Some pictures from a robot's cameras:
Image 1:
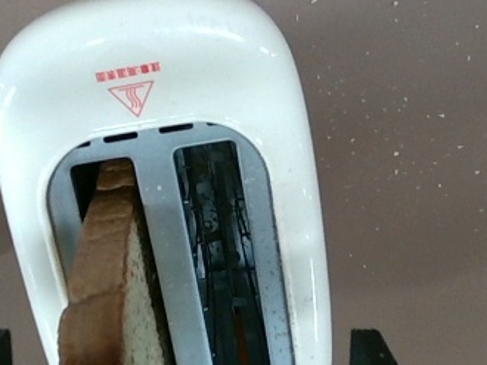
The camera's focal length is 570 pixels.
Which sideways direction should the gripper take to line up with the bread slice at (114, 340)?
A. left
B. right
A
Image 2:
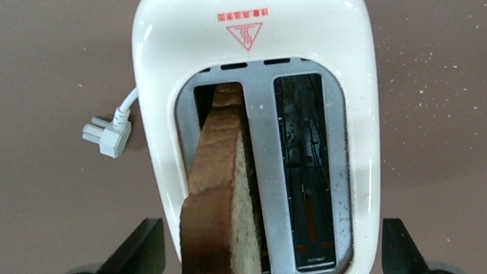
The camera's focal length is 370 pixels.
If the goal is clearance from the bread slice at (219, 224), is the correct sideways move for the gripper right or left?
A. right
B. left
A
